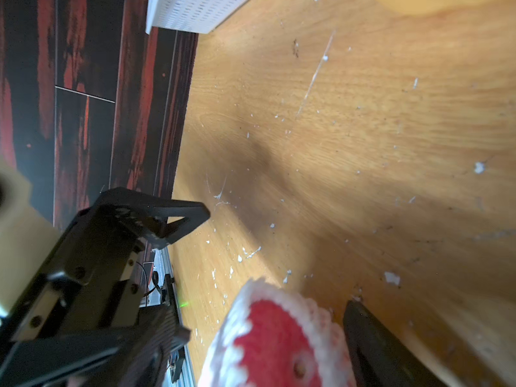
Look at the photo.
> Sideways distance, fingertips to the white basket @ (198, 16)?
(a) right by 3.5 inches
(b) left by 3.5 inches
b
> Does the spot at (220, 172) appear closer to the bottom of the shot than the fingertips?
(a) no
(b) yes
a
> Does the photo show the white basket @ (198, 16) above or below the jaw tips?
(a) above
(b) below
a
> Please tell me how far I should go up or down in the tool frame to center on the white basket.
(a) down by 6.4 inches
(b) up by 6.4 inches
b
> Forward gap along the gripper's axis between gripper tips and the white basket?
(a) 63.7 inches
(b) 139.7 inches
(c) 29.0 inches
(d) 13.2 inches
d
